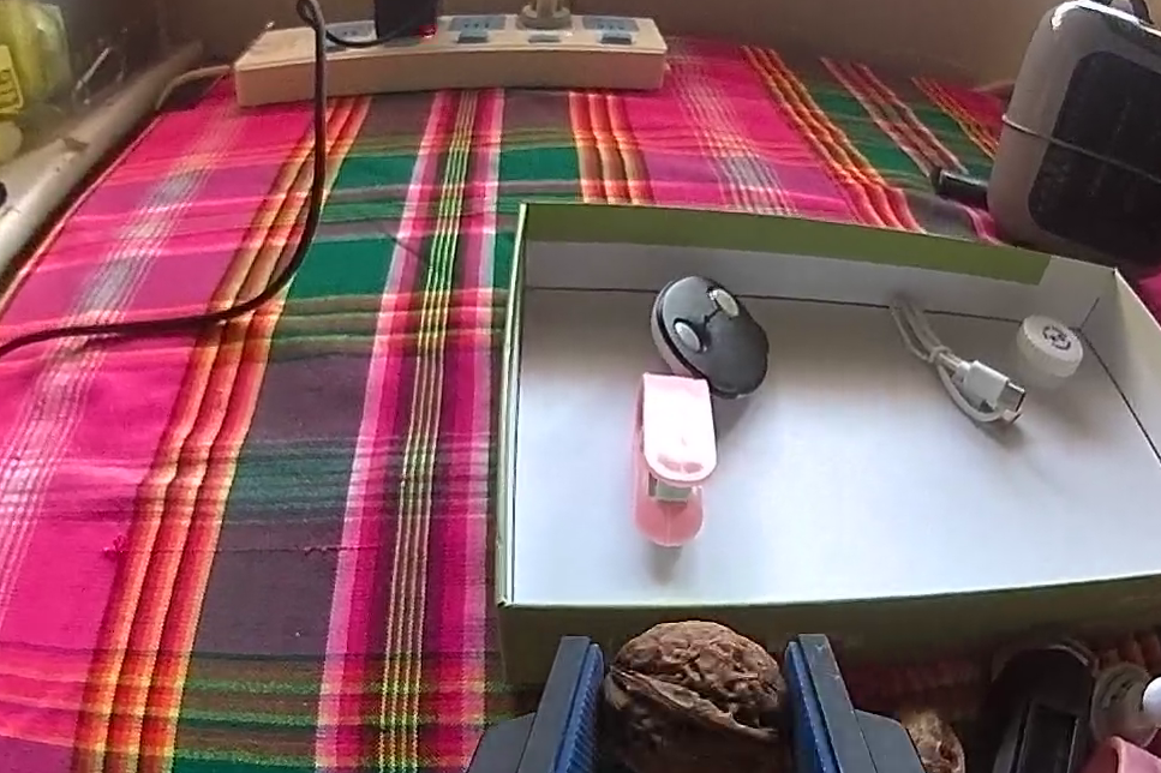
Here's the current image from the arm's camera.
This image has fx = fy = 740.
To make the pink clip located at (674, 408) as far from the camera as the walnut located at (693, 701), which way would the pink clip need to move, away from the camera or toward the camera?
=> toward the camera
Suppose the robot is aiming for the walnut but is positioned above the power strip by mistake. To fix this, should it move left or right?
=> right
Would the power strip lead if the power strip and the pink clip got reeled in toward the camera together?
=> no
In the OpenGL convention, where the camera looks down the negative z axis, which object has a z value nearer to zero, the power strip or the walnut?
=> the walnut
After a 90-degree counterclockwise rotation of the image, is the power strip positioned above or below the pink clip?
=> below
